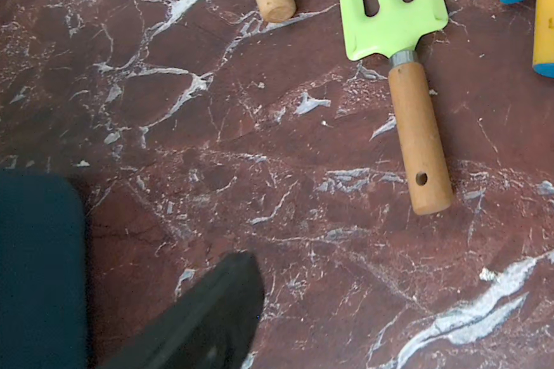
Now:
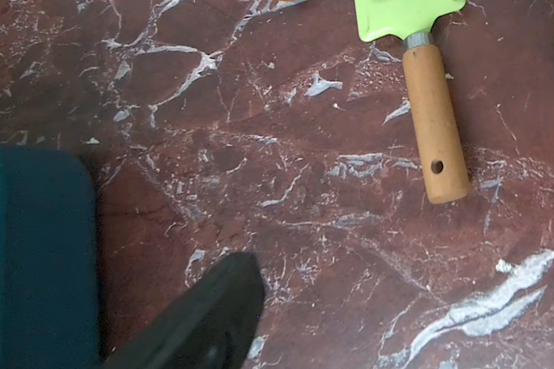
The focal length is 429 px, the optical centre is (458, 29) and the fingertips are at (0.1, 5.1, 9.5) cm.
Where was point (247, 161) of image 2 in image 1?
[237, 179]
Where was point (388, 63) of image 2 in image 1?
[374, 81]
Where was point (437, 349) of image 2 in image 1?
[423, 359]
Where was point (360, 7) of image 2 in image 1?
[348, 28]
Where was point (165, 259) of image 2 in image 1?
[155, 279]
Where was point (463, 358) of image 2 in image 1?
[449, 366]
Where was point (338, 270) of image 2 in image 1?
[327, 284]
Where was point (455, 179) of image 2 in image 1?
[439, 190]
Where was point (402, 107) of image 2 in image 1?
[388, 123]
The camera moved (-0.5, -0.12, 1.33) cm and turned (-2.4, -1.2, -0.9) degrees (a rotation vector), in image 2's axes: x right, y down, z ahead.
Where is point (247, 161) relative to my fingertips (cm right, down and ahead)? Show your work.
Match in image 1: (237, 179)
Lens distortion: small
Without the rotation = (237, 179) rotated by (2.4, 1.2, 0.9) degrees = (249, 154)
Disparity in y = 154 - 161 = -7 px, too small to triangulate
Depth by eye ≈ 27.6 cm
Right of the camera ≈ -13.6 cm
Down from the camera ≈ 7.9 cm
Offset = (right, down, depth) - fingertips = (-13.6, 7.9, 27.6) - (0.1, 5.1, 9.5) = (-13.7, 2.8, 18.1) cm
Is that point where the fingertips would close? no
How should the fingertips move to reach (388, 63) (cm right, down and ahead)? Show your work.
Match in image 1: (374, 81)
Lens distortion: small
Without the rotation = (374, 81) rotated by (2.4, 1.2, 0.9) degrees = (383, 61)
Disparity in x = 383 - 388 = -5 px, too small to triangulate
Depth by eye ≈ 27.3 cm
Right of the camera ≈ -4.5 cm
Down from the camera ≈ 2.0 cm
Offset = (right, down, depth) - fingertips = (-4.5, 2.0, 27.3) - (0.1, 5.1, 9.5) = (-4.6, -3.1, 17.8) cm
Is that point where the fingertips would close? no
